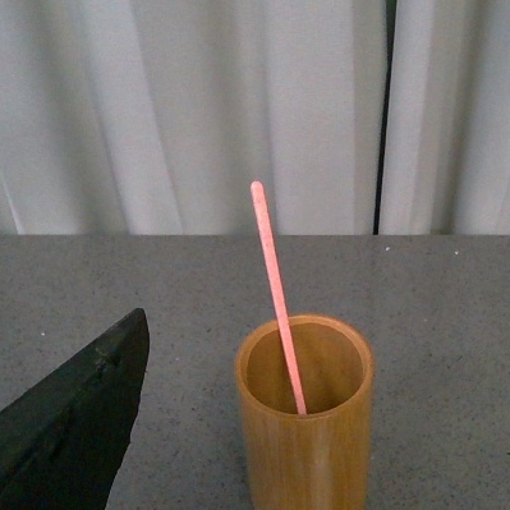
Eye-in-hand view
To point straight at the holder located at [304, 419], the robot's hand shifts in its camera picture down.
The side of the gripper that the chopstick is on is the left.
Depth-wise, along the approach, the holder lies in front of the fingers by 9 cm.
